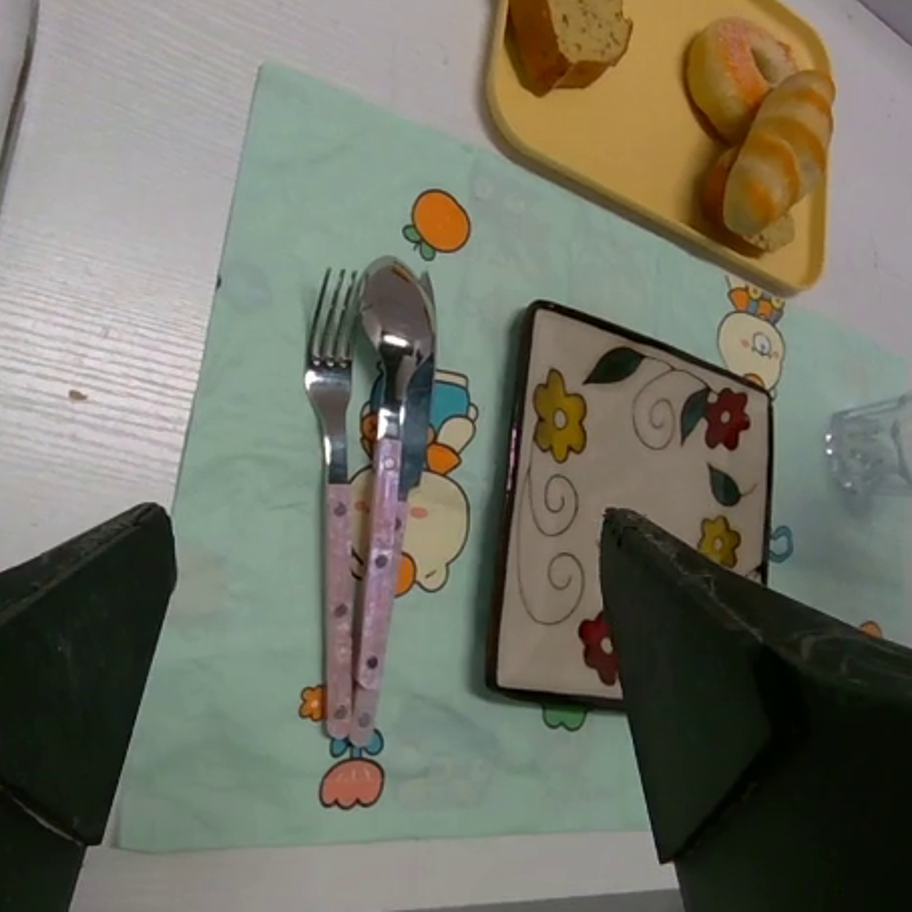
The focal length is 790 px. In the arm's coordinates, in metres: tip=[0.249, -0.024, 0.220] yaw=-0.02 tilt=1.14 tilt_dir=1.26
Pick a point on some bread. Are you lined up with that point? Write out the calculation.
Bread: pixel (571, 27)
Going straight down, the gripper lands at: (132, 549)
Gap right in the picture: about 0.210 m
Gap up in the picture: about 0.295 m
Picture right, in the arm's axes = (cos(yaw), sin(yaw)) = (cos(-0.02), sin(-0.02)) = (1.000, -0.020)
Picture up, in the arm's axes = (-sin(yaw), cos(yaw)) = (0.020, 1.000)
Move = gap right * picture right + gap up * picture up = 0.210 * (1.000, -0.020) + 0.295 * (0.020, 1.000) = (0.216, 0.291) m
Goal = tip + move = (0.249, -0.024) + (0.216, 0.291) = (0.465, 0.267) m
Length of the move = sqrt(0.216^2 + 0.291^2) = 0.362 m
Lined up (within 0.02 m)? 0.362 >= 0.02, so no
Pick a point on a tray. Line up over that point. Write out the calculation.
Tray: pixel (623, 137)
Going straight down, the gripper lands at: (132, 549)
Gap right in the picture: about 0.282 m
Gap up in the picture: about 0.265 m
Picture right, in the arm's axes = (cos(yaw), sin(yaw)) = (cos(-0.02), sin(-0.02)) = (1.000, -0.020)
Picture up, in the arm's axes = (-sin(yaw), cos(yaw)) = (0.020, 1.000)
Move = gap right * picture right + gap up * picture up = 0.282 * (1.000, -0.020) + 0.265 * (0.020, 1.000) = (0.287, 0.259) m
Goal = tip + move = (0.249, -0.024) + (0.287, 0.259) = (0.536, 0.235) m
Length of the move = sqrt(0.287^2 + 0.259^2) = 0.387 m
Already lined up (within 0.02 m)? 0.387 >= 0.02, so no
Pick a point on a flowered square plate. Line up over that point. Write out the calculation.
Flowered square plate: pixel (623, 420)
Going straight down, the gripper lands at: (132, 549)
Gap right in the picture: about 0.270 m
Gap up in the picture: about 0.079 m
Picture right, in the arm's axes = (cos(yaw), sin(yaw)) = (cos(-0.02), sin(-0.02)) = (1.000, -0.020)
Picture up, in the arm's axes = (-sin(yaw), cos(yaw)) = (0.020, 1.000)
Move = gap right * picture right + gap up * picture up = 0.270 * (1.000, -0.020) + 0.079 * (0.020, 1.000) = (0.272, 0.074) m
Goal = tip + move = (0.249, -0.024) + (0.272, 0.074) = (0.521, 0.050) m
Length of the move = sqrt(0.272^2 + 0.074^2) = 0.282 m
Already lined up (within 0.02 m)? 0.282 >= 0.02, so no
